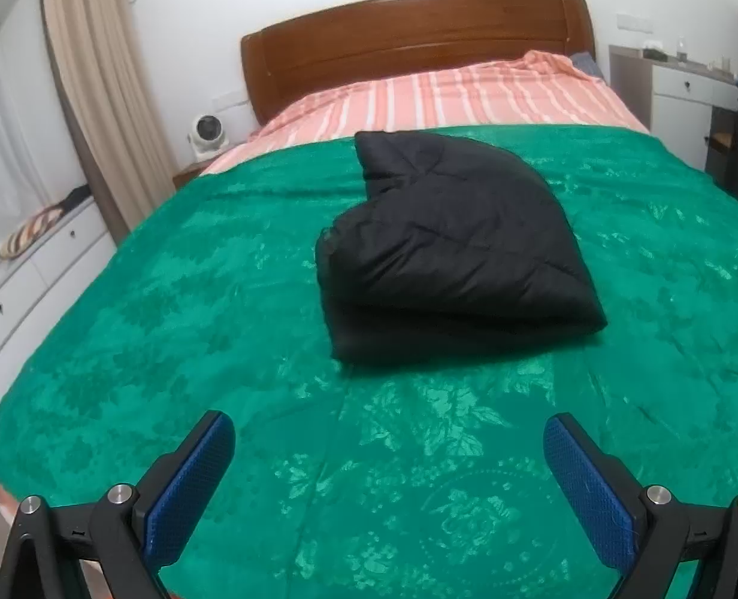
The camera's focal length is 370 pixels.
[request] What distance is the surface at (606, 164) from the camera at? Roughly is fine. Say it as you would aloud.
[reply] Sixty-five centimetres.
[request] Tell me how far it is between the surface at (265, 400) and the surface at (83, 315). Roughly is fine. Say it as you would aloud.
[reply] Fifty-two centimetres.
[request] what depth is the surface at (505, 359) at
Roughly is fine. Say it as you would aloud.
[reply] Thirty-two centimetres.
